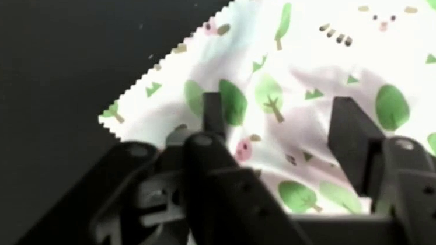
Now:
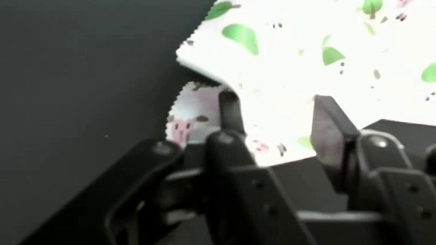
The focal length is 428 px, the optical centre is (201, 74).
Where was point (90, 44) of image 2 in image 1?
out of view
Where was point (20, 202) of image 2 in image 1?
out of view
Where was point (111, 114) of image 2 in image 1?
out of view
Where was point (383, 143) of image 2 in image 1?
on the gripper
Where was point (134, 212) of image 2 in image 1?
on the gripper
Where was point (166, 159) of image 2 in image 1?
on the gripper
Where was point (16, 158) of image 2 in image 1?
out of view
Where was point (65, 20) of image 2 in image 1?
out of view
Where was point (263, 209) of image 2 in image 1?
on the gripper
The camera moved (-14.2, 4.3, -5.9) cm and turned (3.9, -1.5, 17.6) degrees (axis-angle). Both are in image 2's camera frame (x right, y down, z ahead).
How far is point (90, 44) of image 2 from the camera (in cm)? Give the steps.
Match in image 1: out of view, so can't triangulate
Estimated depth ≈ 23.6 cm
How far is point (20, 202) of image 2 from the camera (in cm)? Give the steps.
Match in image 1: out of view, so can't triangulate
Estimated depth ≈ 25.0 cm
